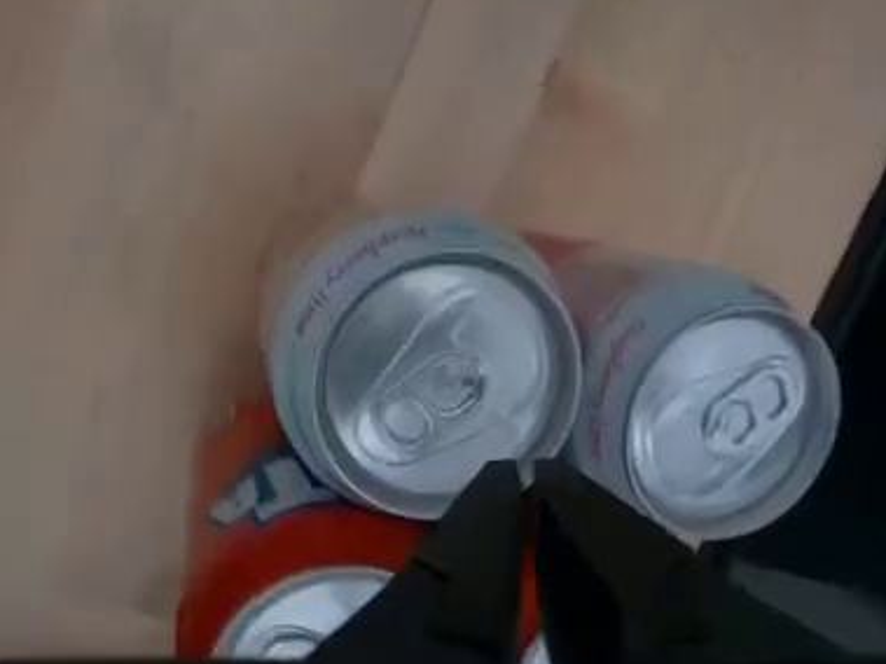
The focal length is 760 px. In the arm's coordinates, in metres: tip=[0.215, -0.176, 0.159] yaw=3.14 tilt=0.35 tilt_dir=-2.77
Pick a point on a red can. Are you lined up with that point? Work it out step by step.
Red can: at (279, 604)
Where the gripper would land: (430, 421)
Error right in the image: about -0.030 m
Error up in the image: about -0.036 m
Image right, in the arm's axes = (cos(yaw), sin(yaw)) = (cos(3.14), sin(3.14)) = (-1.000, 0.002)
Image up, in the arm's axes = (-sin(yaw), cos(yaw)) = (-0.002, -1.000)
Move = error right * image right + error up * image up = -0.030 * (-1.000, 0.002) + (-0.036) * (-0.002, -1.000) = (0.030, 0.036) m
Target = tip + move = (0.215, -0.176) + (0.030, 0.036) = (0.245, -0.140) m
Distance to move = sqrt(0.030^2 + 0.036^2) = 0.047 m
Lined up (within 0.02 m)? 0.047 >= 0.02, so no
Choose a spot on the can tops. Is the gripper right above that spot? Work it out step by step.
Can tops: at (499, 443)
Where the gripper would land: (430, 421)
Error right in the image: about 0.015 m
Error up in the image: about -0.006 m
Image right, in the arm's axes = (cos(yaw), sin(yaw)) = (cos(3.14), sin(3.14)) = (-1.000, 0.002)
Image up, in the arm's axes = (-sin(yaw), cos(yaw)) = (-0.002, -1.000)
Move = error right * image right + error up * image up = 0.015 * (-1.000, 0.002) + (-0.006) * (-0.002, -1.000) = (-0.015, 0.006) m
Target = tip + move = (0.215, -0.176) + (-0.015, 0.006) = (0.200, -0.170) m
Distance to move = sqrt((-0.015)^2 + 0.006^2) = 0.016 m
Lined up (within 0.02 m)? 0.016 < 0.02, so yes
